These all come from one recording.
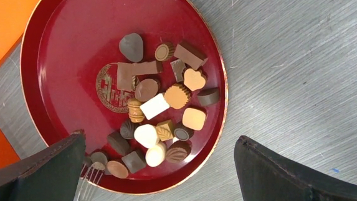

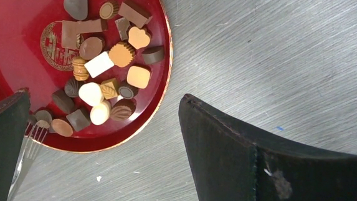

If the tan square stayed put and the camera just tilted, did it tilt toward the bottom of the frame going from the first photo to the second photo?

Yes.

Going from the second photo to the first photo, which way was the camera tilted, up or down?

Up.

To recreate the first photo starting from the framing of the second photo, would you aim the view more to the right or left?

Left.

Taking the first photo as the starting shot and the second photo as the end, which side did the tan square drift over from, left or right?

Right.

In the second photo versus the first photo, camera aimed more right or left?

Right.

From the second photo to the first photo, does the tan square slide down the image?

Yes.

